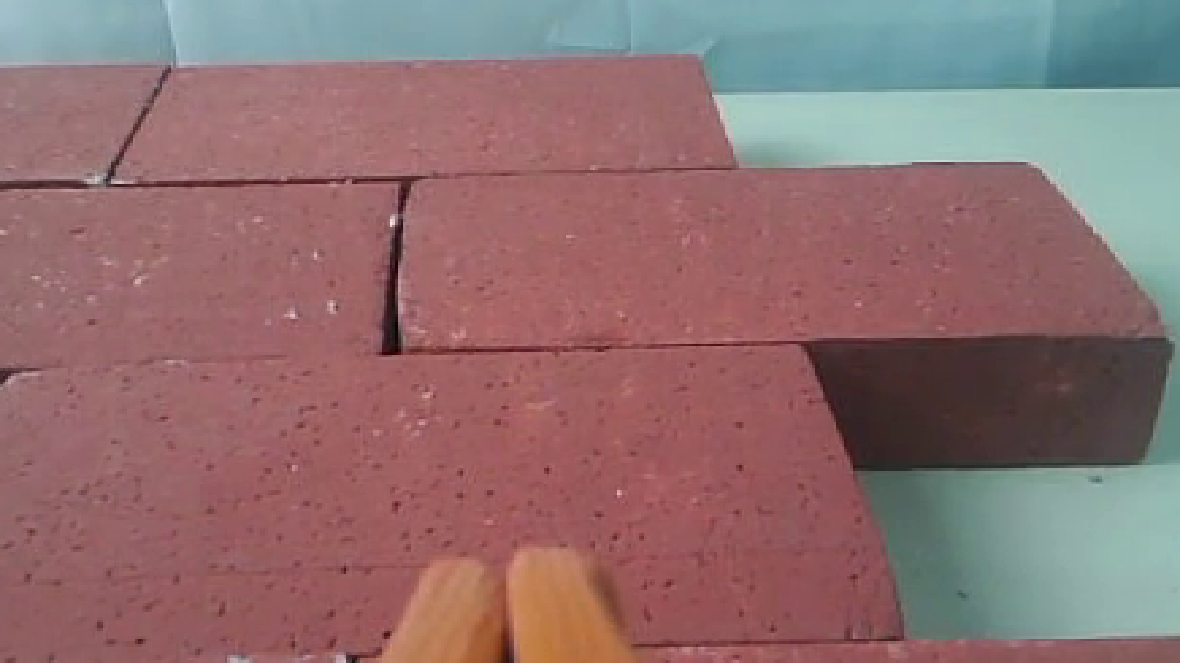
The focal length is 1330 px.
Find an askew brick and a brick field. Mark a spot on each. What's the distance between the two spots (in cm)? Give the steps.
Askew brick: pixel (975, 328), depth ≈ 40.8 cm
Brick field: pixel (85, 396), depth ≈ 38.3 cm
Difference across the image ≈ 26.4 cm
Depth difference = 40.8 − 38.3 = 2.5 cm
Straight-line distance = √(difference across the image² + depth difference²) = √(26.4² + 2.5²) = 26.5 cm
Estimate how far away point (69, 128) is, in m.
0.538
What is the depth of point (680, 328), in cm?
41.0
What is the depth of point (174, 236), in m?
0.463
